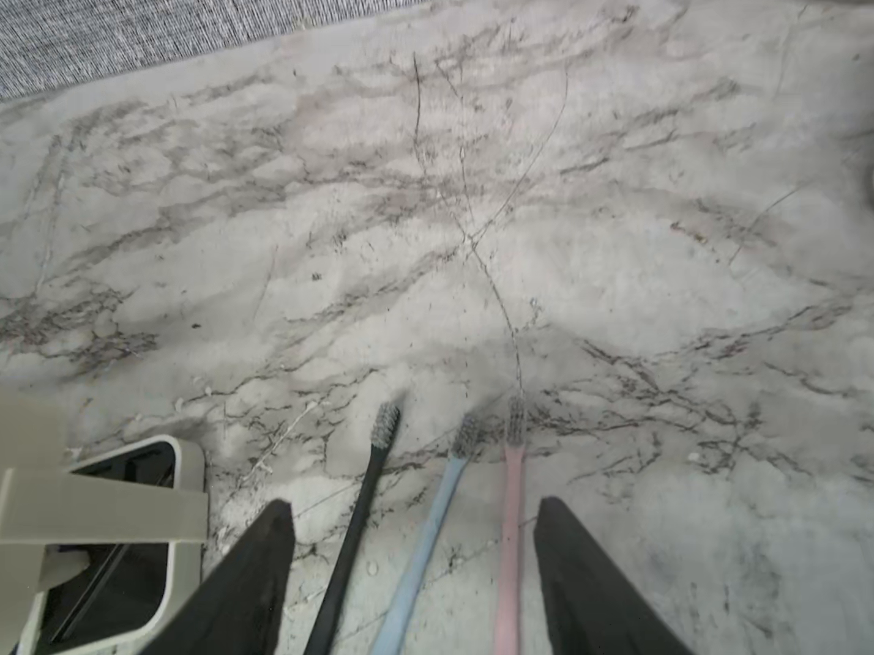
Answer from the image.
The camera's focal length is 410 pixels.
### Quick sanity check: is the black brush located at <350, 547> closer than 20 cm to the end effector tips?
Yes.

